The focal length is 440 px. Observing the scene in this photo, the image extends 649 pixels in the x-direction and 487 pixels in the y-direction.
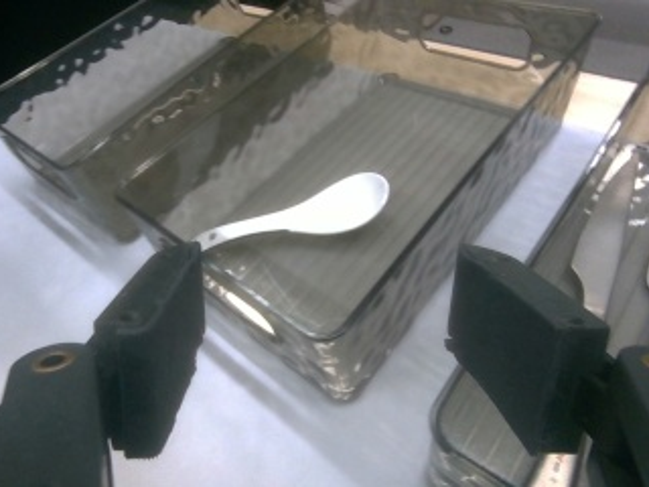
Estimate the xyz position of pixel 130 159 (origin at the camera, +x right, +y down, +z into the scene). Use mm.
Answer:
(-127, -55, 279)

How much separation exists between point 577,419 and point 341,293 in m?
0.19

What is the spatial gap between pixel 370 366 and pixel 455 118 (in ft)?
0.71

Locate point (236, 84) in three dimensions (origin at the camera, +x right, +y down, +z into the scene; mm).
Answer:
(-67, -120, 327)

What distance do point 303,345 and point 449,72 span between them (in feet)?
0.90

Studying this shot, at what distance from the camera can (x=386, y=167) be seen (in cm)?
32.1

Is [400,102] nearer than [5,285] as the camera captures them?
No

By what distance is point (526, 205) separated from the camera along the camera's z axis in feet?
0.94

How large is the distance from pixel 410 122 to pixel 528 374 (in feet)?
0.97

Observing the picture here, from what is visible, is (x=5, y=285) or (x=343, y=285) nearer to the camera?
(x=343, y=285)

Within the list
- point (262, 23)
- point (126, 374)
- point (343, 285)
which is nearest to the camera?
point (126, 374)

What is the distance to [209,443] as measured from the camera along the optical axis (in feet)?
0.71

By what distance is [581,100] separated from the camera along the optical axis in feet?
1.12

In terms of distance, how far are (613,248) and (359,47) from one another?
8.86 inches

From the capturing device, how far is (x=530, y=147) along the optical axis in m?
0.28

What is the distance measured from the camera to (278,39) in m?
0.34

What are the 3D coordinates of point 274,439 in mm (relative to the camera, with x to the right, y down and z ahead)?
(-25, 96, 215)

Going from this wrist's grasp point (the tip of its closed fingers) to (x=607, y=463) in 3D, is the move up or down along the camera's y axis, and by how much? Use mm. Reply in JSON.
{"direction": "down", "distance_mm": 24}

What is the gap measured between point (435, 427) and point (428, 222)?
83 millimetres

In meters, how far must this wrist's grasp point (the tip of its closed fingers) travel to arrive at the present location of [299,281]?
0.16

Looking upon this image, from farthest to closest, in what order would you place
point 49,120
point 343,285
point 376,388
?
point 49,120 > point 343,285 > point 376,388

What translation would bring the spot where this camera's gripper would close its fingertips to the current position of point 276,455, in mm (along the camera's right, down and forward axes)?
(-22, 96, 98)

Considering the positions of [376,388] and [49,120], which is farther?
[49,120]

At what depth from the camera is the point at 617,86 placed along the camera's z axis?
345 millimetres

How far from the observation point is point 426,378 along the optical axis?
22.6cm

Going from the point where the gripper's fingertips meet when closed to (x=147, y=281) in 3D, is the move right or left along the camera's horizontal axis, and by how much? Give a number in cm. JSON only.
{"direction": "left", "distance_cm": 3.1}

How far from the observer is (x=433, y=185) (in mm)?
305
